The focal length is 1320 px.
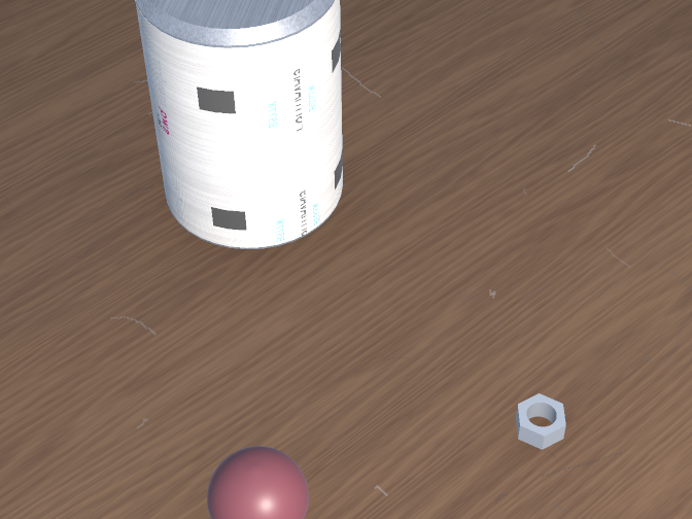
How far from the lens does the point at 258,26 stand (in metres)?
0.45

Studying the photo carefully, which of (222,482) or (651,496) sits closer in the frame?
(222,482)

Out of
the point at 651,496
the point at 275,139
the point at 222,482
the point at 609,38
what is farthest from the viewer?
the point at 609,38

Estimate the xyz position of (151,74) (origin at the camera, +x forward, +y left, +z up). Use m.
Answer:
(0.483, 0.071, 0.068)

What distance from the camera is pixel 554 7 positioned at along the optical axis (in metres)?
0.64

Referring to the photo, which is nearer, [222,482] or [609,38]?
[222,482]

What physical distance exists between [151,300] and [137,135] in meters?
0.10

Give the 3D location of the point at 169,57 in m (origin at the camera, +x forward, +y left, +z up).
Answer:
(0.463, 0.062, 0.071)

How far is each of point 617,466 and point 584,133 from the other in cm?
17.3

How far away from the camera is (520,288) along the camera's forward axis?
0.51 meters

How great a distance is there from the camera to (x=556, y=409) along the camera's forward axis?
46.5 cm

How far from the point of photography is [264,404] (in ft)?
1.57

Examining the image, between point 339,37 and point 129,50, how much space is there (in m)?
0.16

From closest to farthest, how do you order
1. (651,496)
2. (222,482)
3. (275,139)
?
1. (222,482)
2. (651,496)
3. (275,139)

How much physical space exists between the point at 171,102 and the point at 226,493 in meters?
0.15

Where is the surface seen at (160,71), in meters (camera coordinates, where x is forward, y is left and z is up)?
(0.474, 0.067, 0.068)

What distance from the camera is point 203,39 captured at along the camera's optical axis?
45.0 cm

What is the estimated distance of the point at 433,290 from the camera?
514 millimetres

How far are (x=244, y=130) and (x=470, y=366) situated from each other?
12.0cm

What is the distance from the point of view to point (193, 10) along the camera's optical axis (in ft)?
1.50

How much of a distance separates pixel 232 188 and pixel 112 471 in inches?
4.54

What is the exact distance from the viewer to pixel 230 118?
1.555ft
